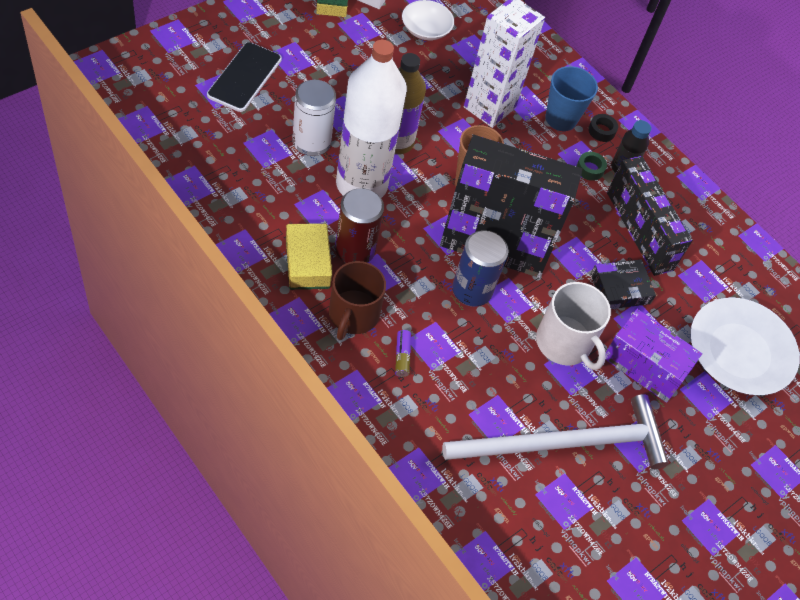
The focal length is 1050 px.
Input: camera to the mug near column 578, row 315 distance pls
Output: 5.4 ft.
Input: camera to the sponge near column 308, row 256 distance pls
Output: 5.3 ft.
Input: camera to the bottle near column 371, row 122 distance pls
Output: 5.1 ft.
Input: camera to the spot at column 711, row 172 distance pls
Output: 9.8 ft.
